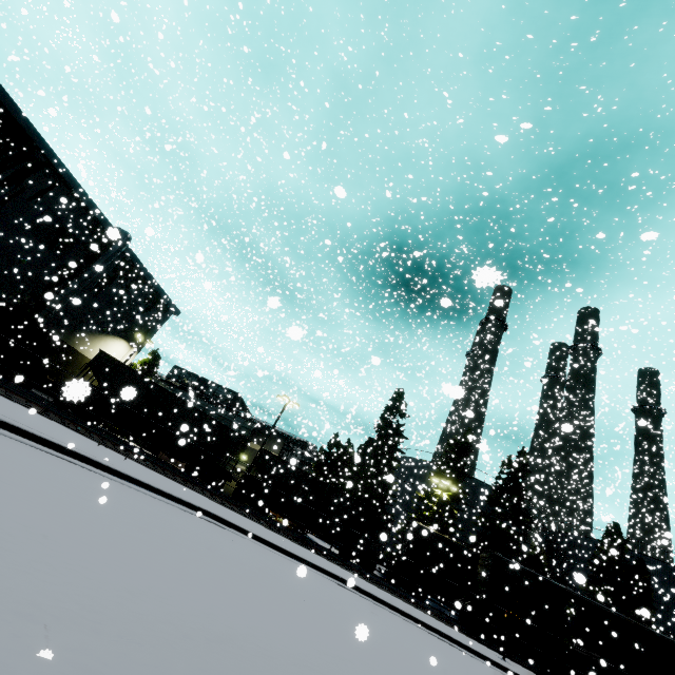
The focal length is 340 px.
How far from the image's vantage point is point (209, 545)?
8.46 m

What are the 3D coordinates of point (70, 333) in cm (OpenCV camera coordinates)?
(-2639, -36, 3331)

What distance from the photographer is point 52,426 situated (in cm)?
1229

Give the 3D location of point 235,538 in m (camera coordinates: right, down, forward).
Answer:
(-3.56, 7.03, 11.81)

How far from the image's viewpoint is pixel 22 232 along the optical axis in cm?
2742

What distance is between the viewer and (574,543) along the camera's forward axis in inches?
1551

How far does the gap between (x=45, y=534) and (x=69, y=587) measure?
1.37 meters

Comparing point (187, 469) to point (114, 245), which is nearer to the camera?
point (187, 469)

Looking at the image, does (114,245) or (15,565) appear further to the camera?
(114,245)

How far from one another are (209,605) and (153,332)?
42.9 metres

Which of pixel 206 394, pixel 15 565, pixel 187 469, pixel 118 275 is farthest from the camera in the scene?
pixel 206 394

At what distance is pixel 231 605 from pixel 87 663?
10.7ft

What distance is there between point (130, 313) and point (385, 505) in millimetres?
37911

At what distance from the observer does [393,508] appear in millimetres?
36688

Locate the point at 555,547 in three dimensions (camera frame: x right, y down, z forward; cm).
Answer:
(2652, 2562, 4109)

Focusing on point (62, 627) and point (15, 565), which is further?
point (15, 565)

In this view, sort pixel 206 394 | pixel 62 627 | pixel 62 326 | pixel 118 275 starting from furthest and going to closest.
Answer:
1. pixel 206 394
2. pixel 118 275
3. pixel 62 326
4. pixel 62 627

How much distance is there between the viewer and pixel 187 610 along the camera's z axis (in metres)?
4.21

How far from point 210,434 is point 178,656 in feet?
77.6

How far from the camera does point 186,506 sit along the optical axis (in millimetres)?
12062

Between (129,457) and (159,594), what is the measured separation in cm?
1648

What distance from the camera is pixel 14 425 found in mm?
8680

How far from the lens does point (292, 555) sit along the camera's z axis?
14.1 m
